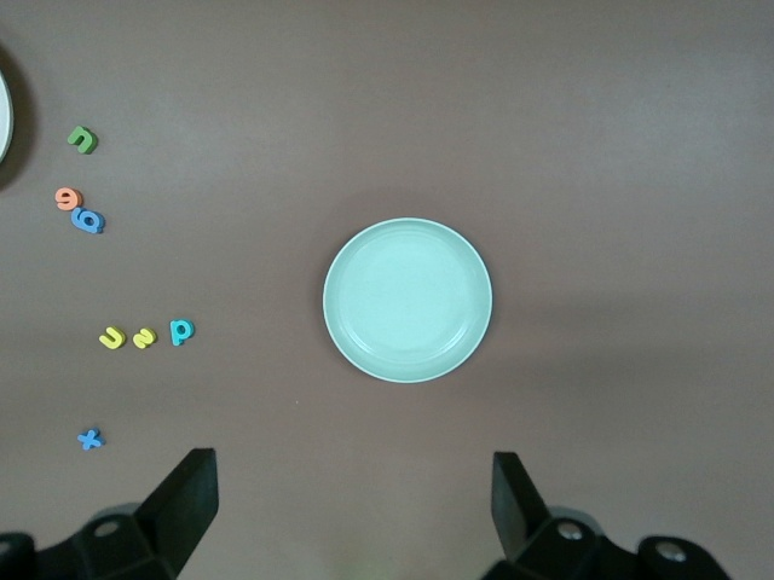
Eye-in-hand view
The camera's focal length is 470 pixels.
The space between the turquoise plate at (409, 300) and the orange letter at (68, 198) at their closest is 300 mm.
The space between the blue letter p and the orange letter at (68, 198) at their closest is 170 mm.
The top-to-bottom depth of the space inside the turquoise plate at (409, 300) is 17 mm.
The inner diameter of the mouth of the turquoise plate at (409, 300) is 188 mm.
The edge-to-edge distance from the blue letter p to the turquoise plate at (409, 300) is 164 mm.
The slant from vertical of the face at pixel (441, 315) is 89 deg.
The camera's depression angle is 80 deg.
